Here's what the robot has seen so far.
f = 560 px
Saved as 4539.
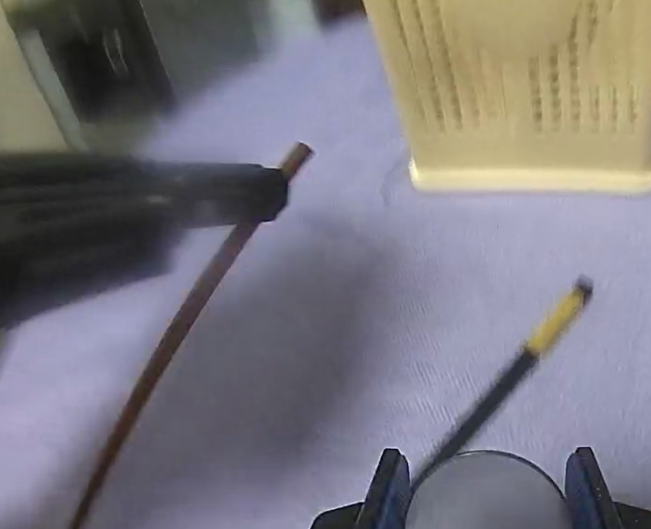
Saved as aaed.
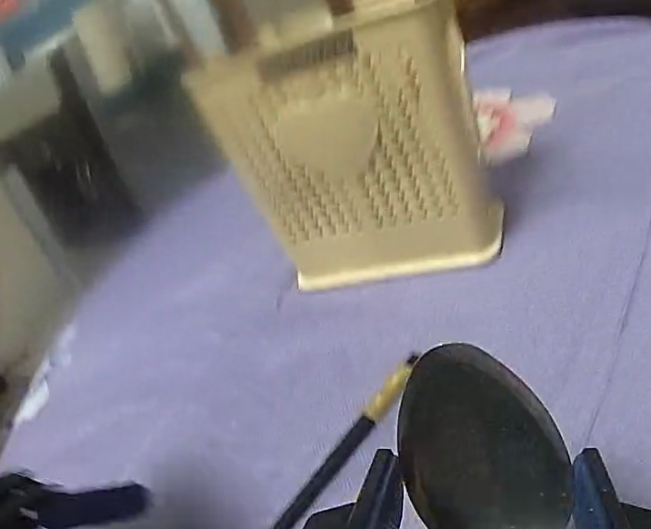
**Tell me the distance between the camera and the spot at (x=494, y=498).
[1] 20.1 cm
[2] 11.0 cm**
[2] 11.0 cm

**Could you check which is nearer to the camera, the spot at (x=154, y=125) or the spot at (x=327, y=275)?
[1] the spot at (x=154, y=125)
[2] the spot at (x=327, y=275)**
[2] the spot at (x=327, y=275)

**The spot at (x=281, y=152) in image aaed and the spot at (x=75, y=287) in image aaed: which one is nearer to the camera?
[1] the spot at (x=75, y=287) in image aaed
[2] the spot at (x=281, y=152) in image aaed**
[2] the spot at (x=281, y=152) in image aaed

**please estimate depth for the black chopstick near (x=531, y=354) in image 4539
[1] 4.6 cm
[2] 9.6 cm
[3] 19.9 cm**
[3] 19.9 cm

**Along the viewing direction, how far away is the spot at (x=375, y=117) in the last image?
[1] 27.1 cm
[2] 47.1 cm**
[1] 27.1 cm

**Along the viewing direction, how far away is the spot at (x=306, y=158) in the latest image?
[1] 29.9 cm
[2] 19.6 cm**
[1] 29.9 cm

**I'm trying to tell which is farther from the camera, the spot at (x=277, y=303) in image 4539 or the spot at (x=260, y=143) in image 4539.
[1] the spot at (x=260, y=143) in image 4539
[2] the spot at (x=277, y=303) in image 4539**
[1] the spot at (x=260, y=143) in image 4539

